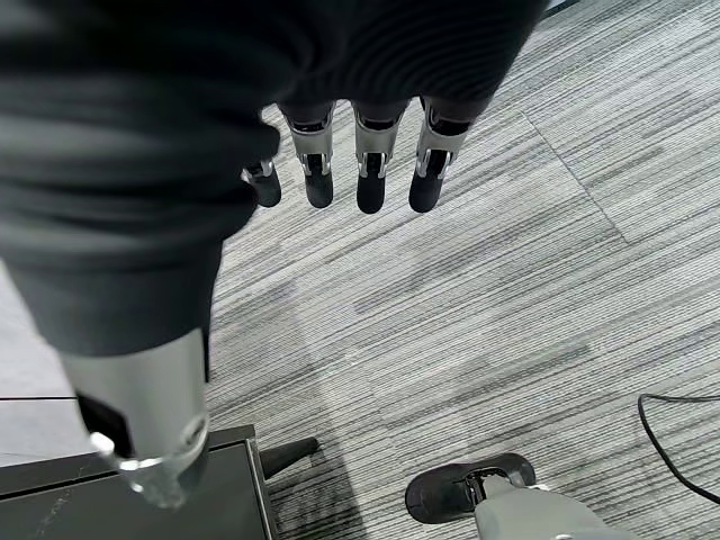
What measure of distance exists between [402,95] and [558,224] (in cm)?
60.4

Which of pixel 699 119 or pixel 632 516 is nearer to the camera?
pixel 632 516

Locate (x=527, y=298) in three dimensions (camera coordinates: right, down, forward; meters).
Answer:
(0.296, 0.019, 0.573)

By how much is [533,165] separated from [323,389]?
0.551 meters

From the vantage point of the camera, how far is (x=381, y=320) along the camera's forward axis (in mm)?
651

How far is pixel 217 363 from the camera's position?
0.762 m

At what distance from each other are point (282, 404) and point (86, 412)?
2.130ft

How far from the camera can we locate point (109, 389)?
6.6 cm

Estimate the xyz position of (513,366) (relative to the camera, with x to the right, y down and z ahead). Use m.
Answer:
(0.266, 0.124, 0.555)

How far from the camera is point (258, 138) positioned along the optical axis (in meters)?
0.068

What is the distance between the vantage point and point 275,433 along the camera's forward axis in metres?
0.674

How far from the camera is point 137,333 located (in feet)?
0.209

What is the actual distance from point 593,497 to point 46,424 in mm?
886

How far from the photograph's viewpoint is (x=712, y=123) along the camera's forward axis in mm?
546

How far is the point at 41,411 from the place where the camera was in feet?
2.078

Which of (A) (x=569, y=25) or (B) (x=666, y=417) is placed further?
(A) (x=569, y=25)

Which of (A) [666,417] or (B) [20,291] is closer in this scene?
(B) [20,291]

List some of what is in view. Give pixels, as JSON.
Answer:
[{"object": "striped grey floor", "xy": [483, 294]}]
